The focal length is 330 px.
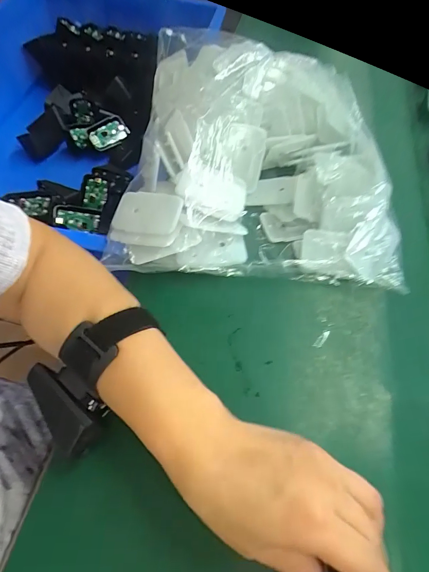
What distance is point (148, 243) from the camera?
309mm

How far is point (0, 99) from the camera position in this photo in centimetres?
67.7

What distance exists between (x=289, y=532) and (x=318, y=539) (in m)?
0.013

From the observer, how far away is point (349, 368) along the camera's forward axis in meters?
0.282

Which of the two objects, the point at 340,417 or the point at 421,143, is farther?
the point at 421,143

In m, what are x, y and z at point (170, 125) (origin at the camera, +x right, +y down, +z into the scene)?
(-0.046, -0.164, 0.341)

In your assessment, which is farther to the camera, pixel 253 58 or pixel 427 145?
pixel 427 145

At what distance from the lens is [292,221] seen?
0.348 metres

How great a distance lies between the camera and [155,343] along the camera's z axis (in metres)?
0.231

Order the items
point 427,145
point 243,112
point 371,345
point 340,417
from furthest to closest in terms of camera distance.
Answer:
point 427,145, point 243,112, point 371,345, point 340,417

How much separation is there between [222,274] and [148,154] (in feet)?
0.464

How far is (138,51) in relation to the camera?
55.8 centimetres

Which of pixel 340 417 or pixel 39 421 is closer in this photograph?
pixel 340 417

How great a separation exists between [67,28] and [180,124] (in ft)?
1.719

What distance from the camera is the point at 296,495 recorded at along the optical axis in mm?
169

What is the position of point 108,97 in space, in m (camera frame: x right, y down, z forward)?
(-0.205, -0.362, 0.642)

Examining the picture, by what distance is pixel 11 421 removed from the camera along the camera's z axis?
341mm

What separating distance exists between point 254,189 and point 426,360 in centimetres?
23.7

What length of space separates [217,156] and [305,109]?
13.9cm

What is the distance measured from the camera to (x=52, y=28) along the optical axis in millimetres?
665

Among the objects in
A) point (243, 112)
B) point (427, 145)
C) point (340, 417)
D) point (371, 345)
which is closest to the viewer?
point (340, 417)

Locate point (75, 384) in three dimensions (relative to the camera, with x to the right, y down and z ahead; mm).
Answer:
(-97, 69, 232)

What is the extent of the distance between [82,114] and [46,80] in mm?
112
